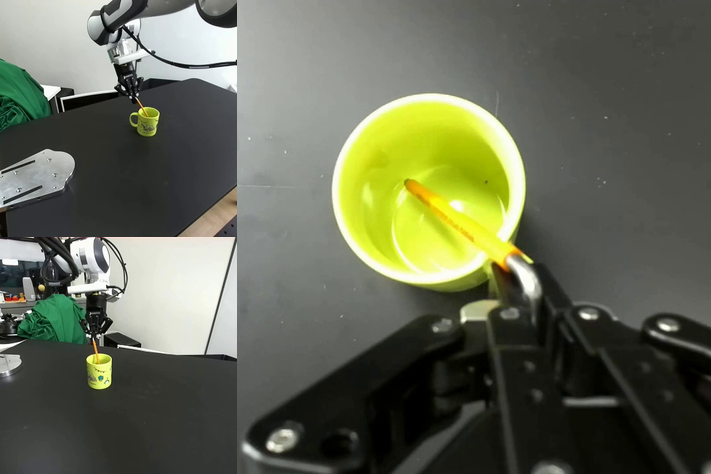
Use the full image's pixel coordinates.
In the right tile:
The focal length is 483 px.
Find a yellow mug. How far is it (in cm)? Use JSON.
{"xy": [434, 125], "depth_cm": 23.9}
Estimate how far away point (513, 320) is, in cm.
12.5
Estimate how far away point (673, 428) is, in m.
0.079
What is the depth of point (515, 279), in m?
0.157
